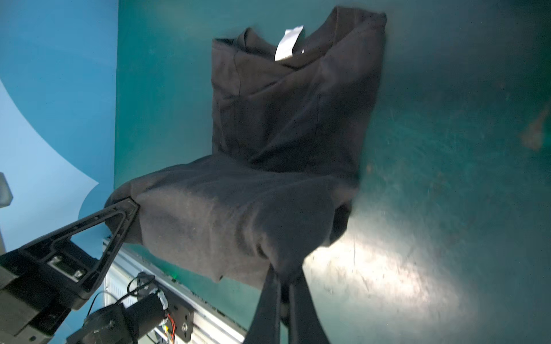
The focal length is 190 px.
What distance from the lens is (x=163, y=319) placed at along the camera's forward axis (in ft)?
1.298

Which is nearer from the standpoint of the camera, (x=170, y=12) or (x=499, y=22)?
(x=499, y=22)

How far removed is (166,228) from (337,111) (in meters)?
0.221

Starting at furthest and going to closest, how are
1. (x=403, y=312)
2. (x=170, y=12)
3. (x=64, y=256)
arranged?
(x=170, y=12) > (x=403, y=312) > (x=64, y=256)

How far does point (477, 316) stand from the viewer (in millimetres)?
190

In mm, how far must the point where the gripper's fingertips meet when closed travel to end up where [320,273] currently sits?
202

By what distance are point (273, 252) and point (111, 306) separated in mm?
453

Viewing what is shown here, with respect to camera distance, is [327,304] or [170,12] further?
[170,12]

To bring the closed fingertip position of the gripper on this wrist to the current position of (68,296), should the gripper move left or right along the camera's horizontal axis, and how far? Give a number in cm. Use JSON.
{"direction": "left", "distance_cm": 16.5}

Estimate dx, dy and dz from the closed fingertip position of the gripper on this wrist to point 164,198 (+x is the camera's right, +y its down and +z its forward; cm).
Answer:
(-10.3, -2.1, 8.6)

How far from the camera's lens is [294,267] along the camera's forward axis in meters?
0.082

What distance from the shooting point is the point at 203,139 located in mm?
367

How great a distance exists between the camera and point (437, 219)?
20.4cm

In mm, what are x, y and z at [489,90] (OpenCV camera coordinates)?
(205, -67, 184)

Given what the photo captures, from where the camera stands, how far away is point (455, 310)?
0.198 m

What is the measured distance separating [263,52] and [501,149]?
294 millimetres

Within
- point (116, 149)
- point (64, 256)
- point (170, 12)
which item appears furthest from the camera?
point (116, 149)

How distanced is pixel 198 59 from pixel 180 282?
0.431 metres

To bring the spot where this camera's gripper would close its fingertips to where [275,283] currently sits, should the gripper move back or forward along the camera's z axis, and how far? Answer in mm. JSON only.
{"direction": "back", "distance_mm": 18}

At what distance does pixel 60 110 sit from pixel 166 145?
0.969 ft

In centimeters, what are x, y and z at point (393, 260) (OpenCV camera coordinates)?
(13.6, 10.4, 22.3)

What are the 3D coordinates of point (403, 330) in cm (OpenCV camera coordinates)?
(14.6, 17.7, 22.0)

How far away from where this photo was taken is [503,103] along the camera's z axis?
0.590 ft

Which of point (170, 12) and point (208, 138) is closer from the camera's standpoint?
point (208, 138)

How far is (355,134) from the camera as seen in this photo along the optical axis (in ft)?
0.769

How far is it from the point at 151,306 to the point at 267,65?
479 millimetres

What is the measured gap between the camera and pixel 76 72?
48.1 cm
